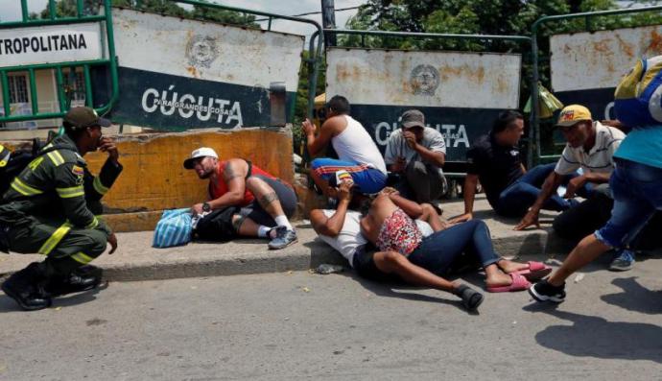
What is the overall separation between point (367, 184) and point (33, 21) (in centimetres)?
349

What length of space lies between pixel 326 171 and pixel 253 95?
155 centimetres

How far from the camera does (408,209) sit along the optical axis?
5090mm

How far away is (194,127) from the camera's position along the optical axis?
6.75m

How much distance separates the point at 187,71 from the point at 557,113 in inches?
155

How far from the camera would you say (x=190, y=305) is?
4520 mm

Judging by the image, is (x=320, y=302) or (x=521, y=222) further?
(x=521, y=222)

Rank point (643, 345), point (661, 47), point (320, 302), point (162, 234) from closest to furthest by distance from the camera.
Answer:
point (643, 345), point (320, 302), point (162, 234), point (661, 47)

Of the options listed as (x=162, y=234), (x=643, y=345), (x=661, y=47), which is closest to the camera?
(x=643, y=345)

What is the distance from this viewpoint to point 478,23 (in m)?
13.3

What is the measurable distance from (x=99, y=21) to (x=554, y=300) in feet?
15.6

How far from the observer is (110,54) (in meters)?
6.37

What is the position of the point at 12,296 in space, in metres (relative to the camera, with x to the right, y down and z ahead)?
(-2.17, 0.72, 4.55)

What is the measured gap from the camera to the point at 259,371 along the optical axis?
3.42 metres

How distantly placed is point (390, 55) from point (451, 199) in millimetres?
1914

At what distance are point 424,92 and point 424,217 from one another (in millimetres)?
2173

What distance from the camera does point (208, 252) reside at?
535 centimetres

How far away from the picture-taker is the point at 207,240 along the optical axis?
5.76 metres

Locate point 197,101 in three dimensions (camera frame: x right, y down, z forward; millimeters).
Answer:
(-1344, -896, 6695)

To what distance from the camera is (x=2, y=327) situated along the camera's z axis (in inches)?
167

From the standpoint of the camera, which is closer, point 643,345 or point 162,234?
point 643,345

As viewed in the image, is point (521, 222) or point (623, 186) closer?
point (623, 186)

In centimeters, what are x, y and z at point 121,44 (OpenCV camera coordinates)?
(-203, -141, 644)
